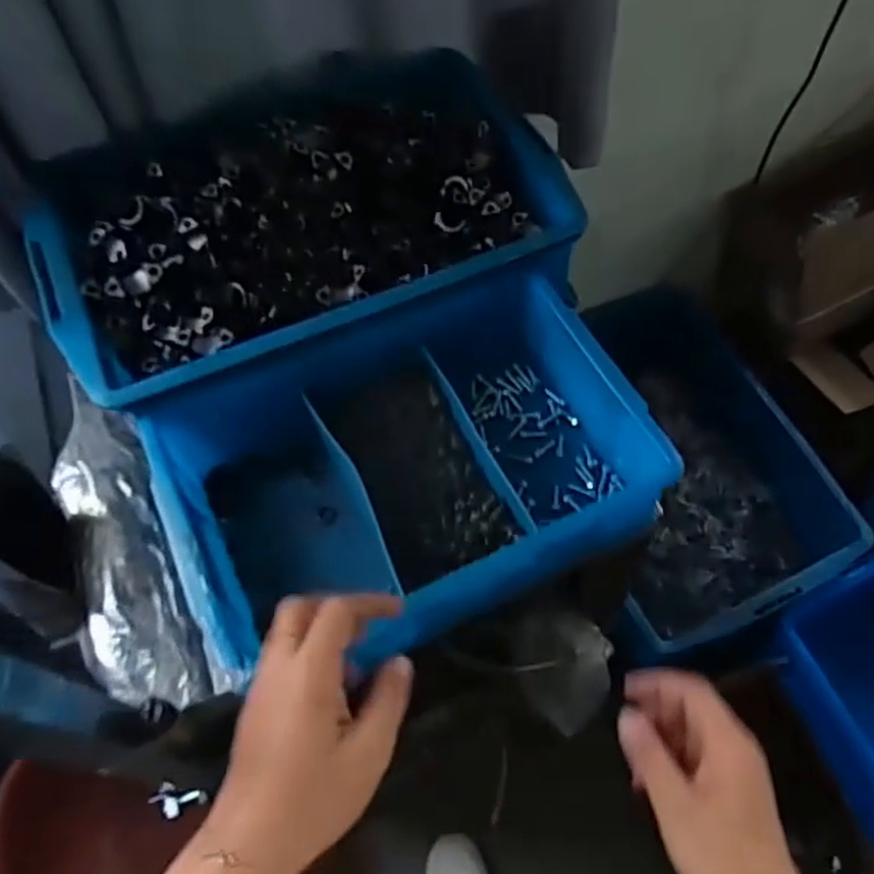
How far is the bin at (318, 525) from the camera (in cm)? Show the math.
Edges: (179, 584), (648, 408)
Physical span ≈ 39.4 cm
Span in pixels = √((648 - 179)² + (584 - 408)²) = 501 px
Focal length ≈ 720 px
Distance = focal length × physical span / span in pixels = 720 × 39.4 / 501 = 56.6 cm
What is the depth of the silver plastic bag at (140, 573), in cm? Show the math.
Edges: (71, 378), (212, 697)
Physical span ≈ 28.6 cm
Span in pixels = √((212 - 71)² + (697 - 378)²) = 349 px
Distance = focal length × physical span / span in pixels = 720 × 28.6 / 349 = 59.0 cm
